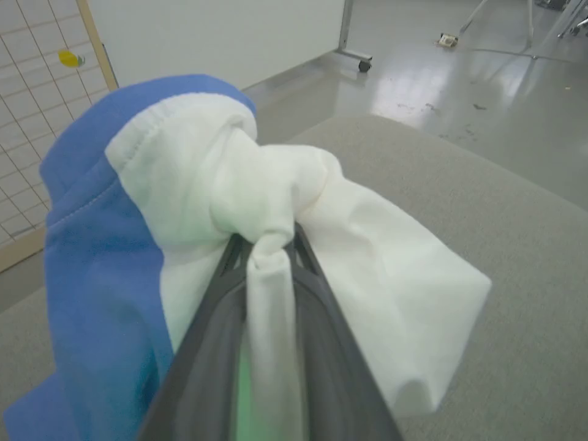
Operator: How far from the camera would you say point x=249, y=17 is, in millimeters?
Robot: 993 mm
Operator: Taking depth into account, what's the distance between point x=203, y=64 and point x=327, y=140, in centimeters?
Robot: 77.9 cm
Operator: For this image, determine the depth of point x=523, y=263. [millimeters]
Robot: 340 mm
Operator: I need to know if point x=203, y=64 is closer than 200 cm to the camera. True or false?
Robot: True
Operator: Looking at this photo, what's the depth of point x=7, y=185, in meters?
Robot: 0.616 m
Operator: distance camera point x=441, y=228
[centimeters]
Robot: 35.3 cm
